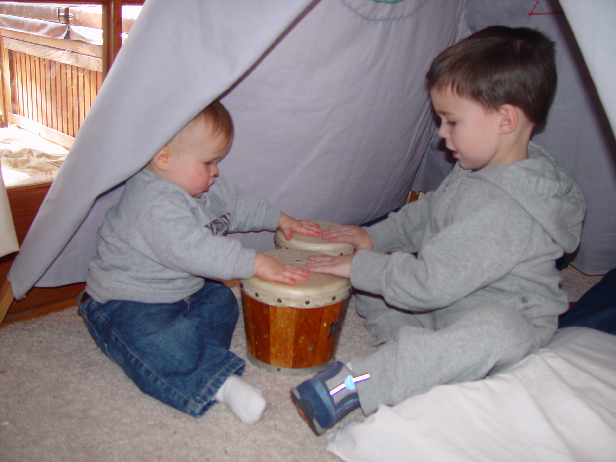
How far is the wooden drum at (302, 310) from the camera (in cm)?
90.3
